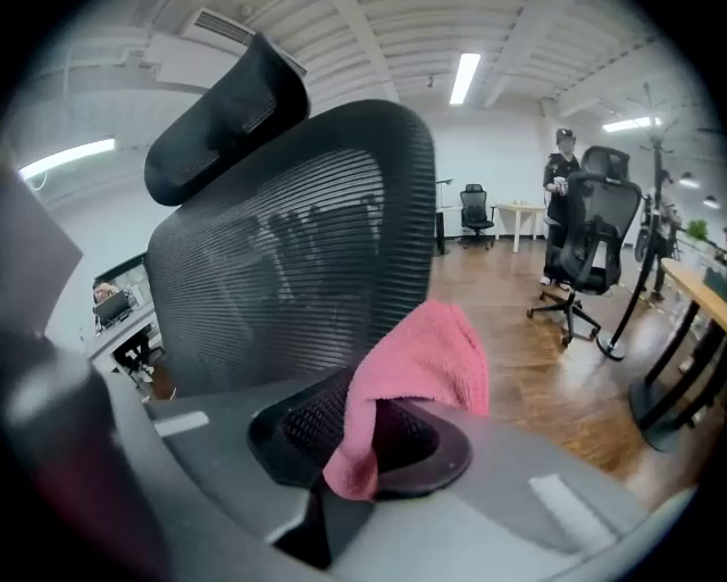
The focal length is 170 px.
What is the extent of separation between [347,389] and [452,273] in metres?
2.343

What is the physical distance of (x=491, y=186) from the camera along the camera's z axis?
2497mm

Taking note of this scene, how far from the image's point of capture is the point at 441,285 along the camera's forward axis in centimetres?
188.3

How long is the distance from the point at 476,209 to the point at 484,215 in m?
0.188

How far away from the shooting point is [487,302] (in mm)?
1435

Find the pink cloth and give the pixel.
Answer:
(423, 362)

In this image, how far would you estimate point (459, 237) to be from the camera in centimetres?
317.0

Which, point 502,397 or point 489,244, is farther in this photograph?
point 489,244

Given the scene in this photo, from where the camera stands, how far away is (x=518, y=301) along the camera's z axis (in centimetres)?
132.7

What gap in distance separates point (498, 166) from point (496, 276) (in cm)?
230.6

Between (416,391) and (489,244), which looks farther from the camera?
(489,244)

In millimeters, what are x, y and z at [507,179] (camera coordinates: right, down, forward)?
(2670, -2003, 2315)

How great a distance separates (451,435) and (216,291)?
24.1cm

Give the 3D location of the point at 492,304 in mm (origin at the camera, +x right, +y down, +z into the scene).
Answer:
(1226, 170, 1406)

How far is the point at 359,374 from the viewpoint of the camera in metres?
0.089

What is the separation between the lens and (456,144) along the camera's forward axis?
2374 mm

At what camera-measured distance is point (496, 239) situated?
9.713ft

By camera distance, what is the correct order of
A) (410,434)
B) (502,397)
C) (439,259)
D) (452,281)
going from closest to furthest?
(410,434)
(502,397)
(452,281)
(439,259)
